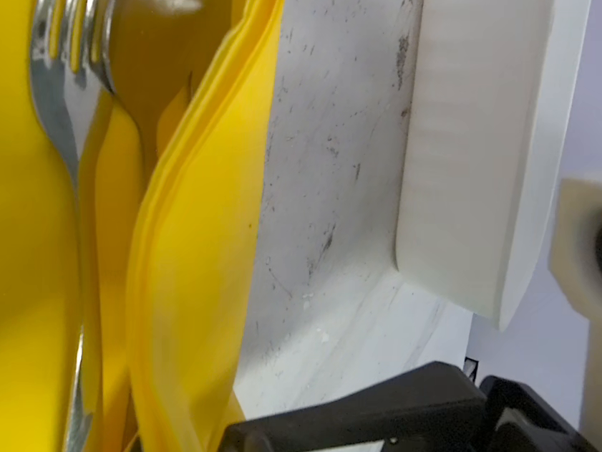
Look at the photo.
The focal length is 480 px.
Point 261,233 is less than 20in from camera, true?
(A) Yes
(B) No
(A)
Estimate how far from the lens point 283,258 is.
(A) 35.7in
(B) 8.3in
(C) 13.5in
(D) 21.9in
(B)
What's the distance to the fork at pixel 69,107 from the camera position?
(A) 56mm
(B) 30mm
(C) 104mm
(C)
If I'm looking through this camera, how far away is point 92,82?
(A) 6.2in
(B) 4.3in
(B)
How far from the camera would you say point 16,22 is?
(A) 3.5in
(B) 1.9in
(A)
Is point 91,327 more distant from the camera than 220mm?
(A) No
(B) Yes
(A)
